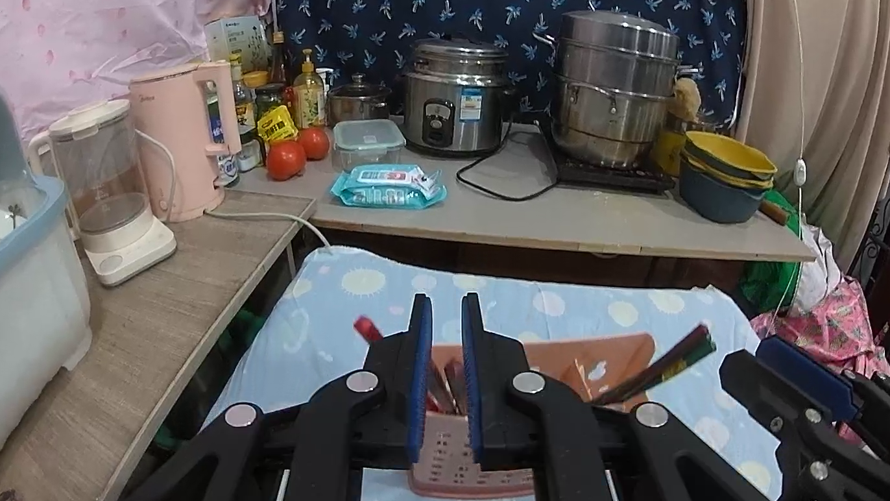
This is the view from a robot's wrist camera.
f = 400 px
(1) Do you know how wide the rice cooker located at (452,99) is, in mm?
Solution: 241 mm.
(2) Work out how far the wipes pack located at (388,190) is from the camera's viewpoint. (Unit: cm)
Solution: 69.4 cm.
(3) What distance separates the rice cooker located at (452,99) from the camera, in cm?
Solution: 85.2 cm.
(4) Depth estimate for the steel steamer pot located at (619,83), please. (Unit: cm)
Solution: 71.8 cm.
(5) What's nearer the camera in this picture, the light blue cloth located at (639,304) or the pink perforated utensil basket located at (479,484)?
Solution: The pink perforated utensil basket.
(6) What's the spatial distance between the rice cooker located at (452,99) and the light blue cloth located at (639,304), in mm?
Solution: 564 mm.
